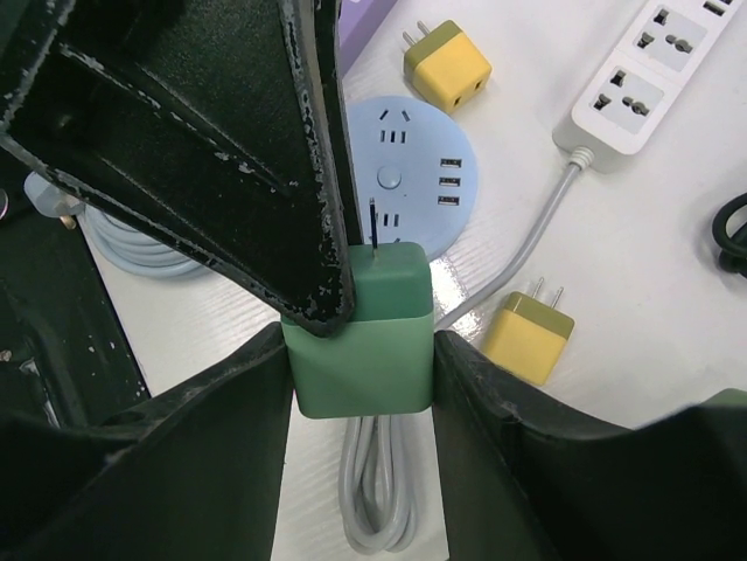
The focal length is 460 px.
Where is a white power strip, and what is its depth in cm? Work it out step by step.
Position in the image: (654, 70)
Edge pixels: (614, 47), (678, 94)
Apparent span = sqrt((678 - 614)**2 + (94 - 47)**2) = 79 px
True span ~ 4.8 cm
Depth = focal length * true span / apparent span = 460 * 4.8 / 79 = 27.9 cm
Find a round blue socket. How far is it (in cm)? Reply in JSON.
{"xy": [403, 187], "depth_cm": 28.0}
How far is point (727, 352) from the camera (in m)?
0.283
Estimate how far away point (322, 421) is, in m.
0.293
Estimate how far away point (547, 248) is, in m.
0.298
